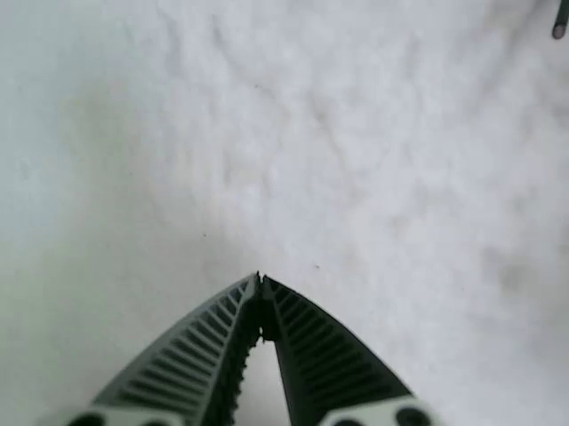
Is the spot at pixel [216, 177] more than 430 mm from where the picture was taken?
no

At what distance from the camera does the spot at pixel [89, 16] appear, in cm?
18.9 cm

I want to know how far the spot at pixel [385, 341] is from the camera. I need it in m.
0.152 m

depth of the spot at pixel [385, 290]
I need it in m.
0.152 m

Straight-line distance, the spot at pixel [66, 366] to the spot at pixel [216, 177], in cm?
11.7 cm

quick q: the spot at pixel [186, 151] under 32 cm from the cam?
yes

